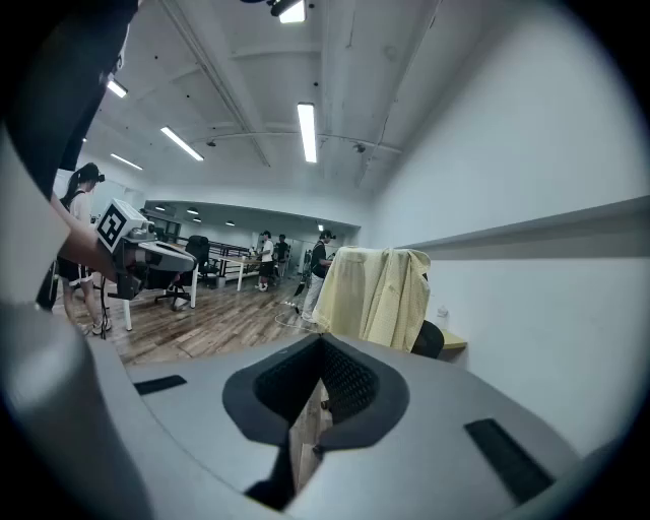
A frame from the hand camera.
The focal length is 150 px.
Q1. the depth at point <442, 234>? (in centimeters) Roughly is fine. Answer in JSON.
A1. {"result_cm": 112}

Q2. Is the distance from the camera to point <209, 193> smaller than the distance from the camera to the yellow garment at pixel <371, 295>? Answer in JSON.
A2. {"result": false}

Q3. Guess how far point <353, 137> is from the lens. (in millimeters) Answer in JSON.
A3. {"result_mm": 2188}

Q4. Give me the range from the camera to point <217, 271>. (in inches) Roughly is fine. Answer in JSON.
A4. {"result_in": 141}

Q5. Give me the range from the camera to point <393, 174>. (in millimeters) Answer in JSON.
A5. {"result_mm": 2375}

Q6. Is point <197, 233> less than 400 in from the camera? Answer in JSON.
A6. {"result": true}

